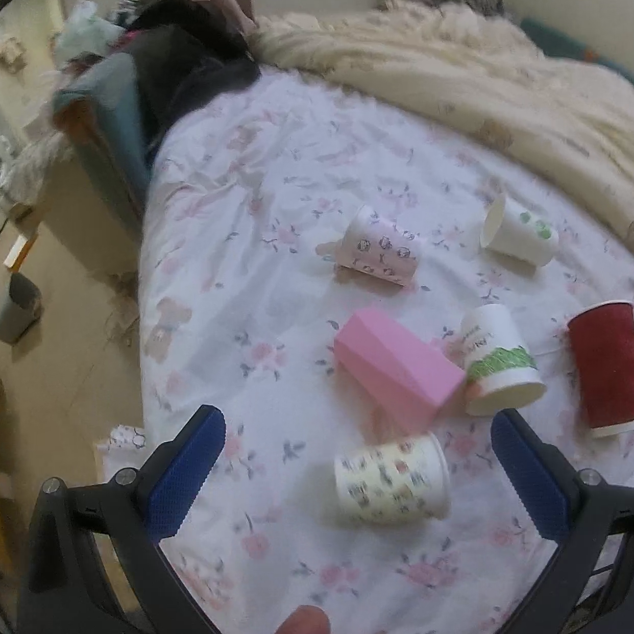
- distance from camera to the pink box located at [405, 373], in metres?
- About 0.215 m from the camera.
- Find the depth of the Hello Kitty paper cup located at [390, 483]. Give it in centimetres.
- The Hello Kitty paper cup located at [390, 483] sits about 17.7 cm away.
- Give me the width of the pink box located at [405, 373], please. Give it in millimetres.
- Around 55 mm across.
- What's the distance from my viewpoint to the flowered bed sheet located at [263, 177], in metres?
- 0.367 m.
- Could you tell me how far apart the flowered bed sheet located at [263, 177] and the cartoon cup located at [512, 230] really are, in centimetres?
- Straight line: 31.1 cm.
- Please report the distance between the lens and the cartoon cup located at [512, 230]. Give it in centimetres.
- Roughly 30.2 cm from the viewpoint.
